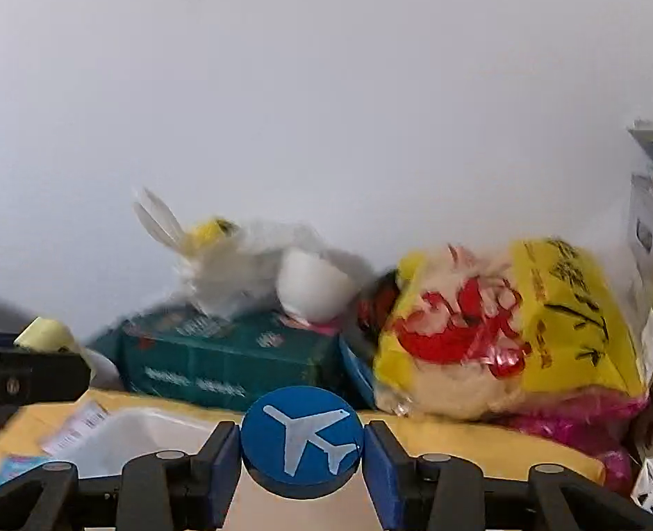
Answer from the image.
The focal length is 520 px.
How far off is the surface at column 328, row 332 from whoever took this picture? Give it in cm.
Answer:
60.7
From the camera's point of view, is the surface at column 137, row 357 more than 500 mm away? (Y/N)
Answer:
Y.
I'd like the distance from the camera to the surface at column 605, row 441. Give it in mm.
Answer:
433
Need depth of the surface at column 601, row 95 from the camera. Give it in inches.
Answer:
21.5
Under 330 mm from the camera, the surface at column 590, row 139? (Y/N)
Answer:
N.
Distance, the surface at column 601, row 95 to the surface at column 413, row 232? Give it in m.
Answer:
0.304
